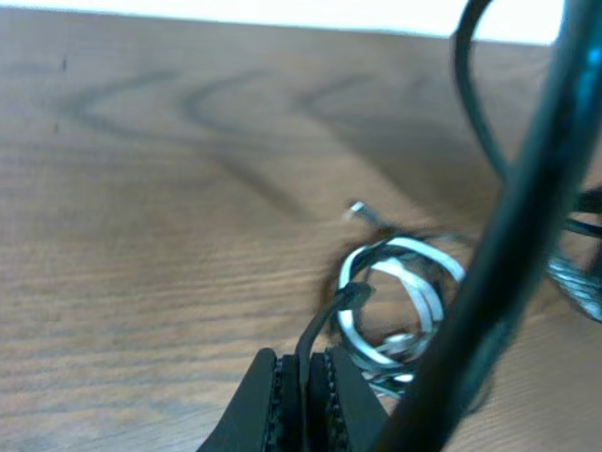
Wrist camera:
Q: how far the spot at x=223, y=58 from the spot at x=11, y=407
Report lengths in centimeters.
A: 32.9 cm
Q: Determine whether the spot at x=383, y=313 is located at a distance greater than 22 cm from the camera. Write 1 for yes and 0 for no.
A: 1
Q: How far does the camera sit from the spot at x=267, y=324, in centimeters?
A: 32.6 cm
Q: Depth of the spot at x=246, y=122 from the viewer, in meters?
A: 0.379 m
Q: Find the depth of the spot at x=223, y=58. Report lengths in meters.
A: 0.394 m
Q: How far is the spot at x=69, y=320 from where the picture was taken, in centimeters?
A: 28.4 cm
